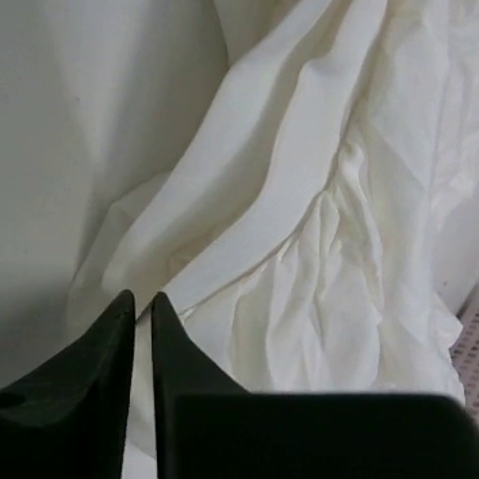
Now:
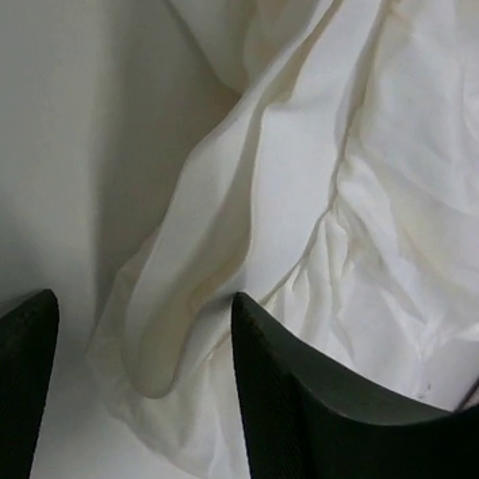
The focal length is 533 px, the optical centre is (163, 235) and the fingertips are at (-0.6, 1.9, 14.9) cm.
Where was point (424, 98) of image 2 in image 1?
[427, 78]
